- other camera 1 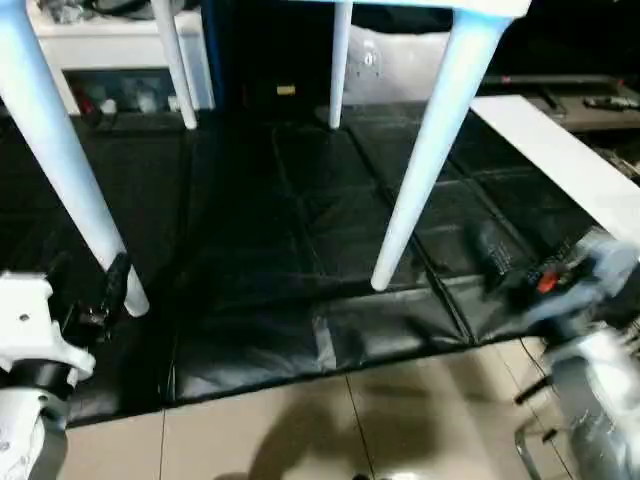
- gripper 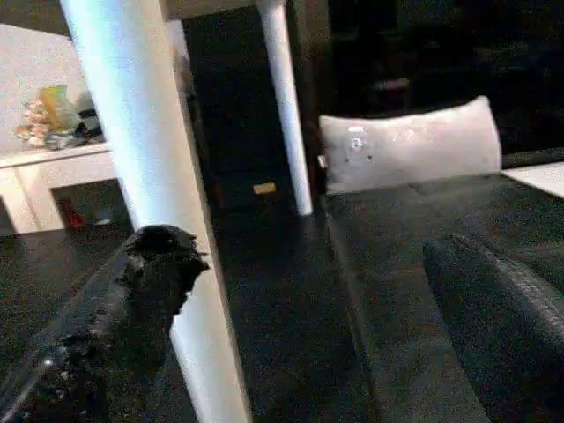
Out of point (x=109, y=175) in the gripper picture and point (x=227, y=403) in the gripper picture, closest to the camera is point (x=227, y=403) in the gripper picture.
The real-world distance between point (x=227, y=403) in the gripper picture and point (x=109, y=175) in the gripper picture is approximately 838mm.
